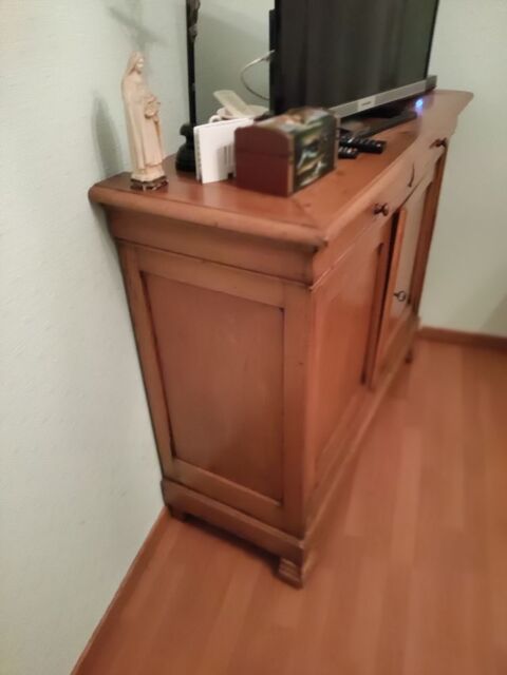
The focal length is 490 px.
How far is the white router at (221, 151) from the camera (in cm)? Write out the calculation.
Edge pixels: (222, 120), (222, 181)
Real size ≈ 11.7 cm
Size in pixels = 181 − 120 = 61 px
Distance = focal length × real size ÷ size in pixels = 490 × 11.7 ÷ 61 = 94.0 cm
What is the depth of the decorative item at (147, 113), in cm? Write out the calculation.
Edge pixels: (136, 52), (150, 189)
Real size ≈ 24.5 cm
Size in pixels = √((150 − 136)² + (189 − 52)²) = 138 px
Distance = focal length × real size ÷ size in pixels = 490 × 24.5 ÷ 138 = 87.0 cm
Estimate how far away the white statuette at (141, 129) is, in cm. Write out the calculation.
Edge pixels: (136, 52), (150, 189)
Real size ≈ 24.5 cm
Size in pixels = √((150 − 136)² + (189 − 52)²) = 138 px
Distance = focal length × real size ÷ size in pixels = 490 × 24.5 ÷ 138 = 87.0 cm
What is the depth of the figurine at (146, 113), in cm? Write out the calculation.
Edge pixels: (136, 52), (151, 189)
Real size ≈ 24.5 cm
Size in pixels = √((151 − 136)² + (189 − 52)²) = 138 px
Distance = focal length × real size ÷ size in pixels = 490 × 24.5 ÷ 138 = 87.0 cm
